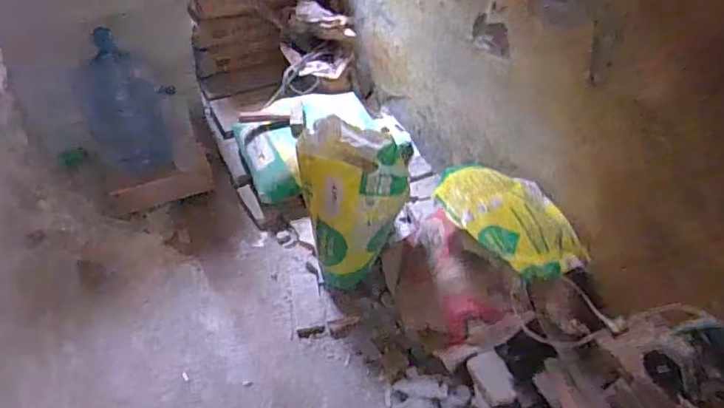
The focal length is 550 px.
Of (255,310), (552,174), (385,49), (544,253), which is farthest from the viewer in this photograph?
(385,49)

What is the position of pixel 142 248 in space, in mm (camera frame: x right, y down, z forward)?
(-719, 147, 1801)

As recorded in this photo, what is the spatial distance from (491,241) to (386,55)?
0.946 metres

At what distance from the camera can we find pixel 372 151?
4.662 feet

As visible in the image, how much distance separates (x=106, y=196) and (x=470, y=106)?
1.224 m

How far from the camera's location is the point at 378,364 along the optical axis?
1.553 metres

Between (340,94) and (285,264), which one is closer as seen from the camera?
(285,264)

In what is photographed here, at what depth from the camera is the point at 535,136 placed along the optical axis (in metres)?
1.542

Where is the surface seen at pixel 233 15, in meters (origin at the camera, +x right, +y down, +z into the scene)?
(-0.485, -0.711, 2.075)

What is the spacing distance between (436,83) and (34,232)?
1412 millimetres

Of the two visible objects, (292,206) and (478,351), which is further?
(292,206)

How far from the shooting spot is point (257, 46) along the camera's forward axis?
6.999 feet

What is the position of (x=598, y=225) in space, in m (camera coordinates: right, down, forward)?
(0.603, 0.054, 1.398)

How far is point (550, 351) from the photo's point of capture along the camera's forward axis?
4.390 feet

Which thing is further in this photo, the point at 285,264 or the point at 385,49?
the point at 385,49

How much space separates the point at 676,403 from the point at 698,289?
0.245m

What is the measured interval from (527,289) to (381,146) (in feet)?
1.666

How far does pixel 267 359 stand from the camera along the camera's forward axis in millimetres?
1572

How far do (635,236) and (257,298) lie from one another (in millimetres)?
1087

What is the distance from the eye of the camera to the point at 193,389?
4.974ft

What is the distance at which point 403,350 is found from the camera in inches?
61.21

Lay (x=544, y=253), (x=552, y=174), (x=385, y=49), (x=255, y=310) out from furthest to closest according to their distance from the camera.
(x=385, y=49), (x=255, y=310), (x=552, y=174), (x=544, y=253)

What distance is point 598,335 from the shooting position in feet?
4.143
